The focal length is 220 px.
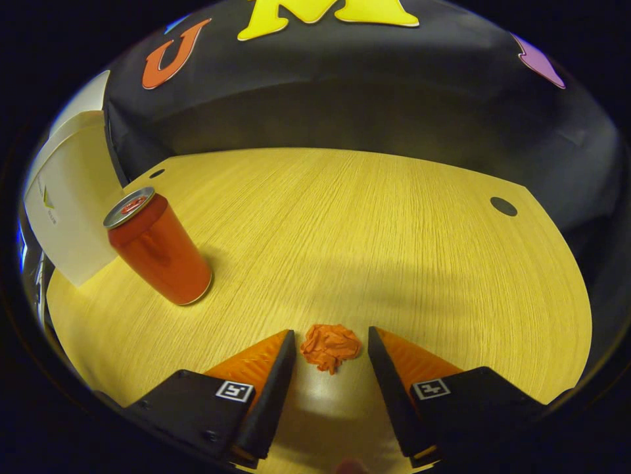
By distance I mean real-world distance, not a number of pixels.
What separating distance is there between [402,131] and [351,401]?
0.47m

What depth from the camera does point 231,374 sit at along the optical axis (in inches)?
3.09

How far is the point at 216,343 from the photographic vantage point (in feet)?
0.46

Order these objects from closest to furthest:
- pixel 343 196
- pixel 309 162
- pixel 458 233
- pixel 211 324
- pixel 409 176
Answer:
pixel 211 324 < pixel 458 233 < pixel 343 196 < pixel 409 176 < pixel 309 162

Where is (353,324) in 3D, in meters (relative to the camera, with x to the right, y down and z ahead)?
(0.029, 0.077, 0.148)

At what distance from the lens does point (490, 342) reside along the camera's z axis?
110 mm

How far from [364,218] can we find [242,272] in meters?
0.15

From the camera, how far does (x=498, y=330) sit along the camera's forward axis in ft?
0.38

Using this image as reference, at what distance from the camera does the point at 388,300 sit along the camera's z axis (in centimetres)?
16.1

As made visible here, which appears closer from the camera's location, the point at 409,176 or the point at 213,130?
the point at 409,176

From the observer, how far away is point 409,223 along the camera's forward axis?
0.23 metres

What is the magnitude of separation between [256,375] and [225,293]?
114mm

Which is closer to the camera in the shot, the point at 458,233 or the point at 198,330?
the point at 198,330

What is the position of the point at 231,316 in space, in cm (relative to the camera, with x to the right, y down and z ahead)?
(-7.5, 7.7, 16.0)

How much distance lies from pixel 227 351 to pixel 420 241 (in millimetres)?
224

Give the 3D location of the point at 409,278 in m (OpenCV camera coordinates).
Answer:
(0.086, 0.043, 0.176)

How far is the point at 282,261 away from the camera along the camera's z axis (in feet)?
0.67

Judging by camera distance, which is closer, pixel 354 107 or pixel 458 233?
pixel 458 233

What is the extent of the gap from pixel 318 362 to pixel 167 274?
0.454ft

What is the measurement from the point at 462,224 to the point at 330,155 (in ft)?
0.97

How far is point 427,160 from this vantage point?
383 millimetres

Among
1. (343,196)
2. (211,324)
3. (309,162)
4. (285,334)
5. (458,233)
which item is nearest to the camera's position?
(285,334)

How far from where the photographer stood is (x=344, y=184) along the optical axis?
12.14 inches
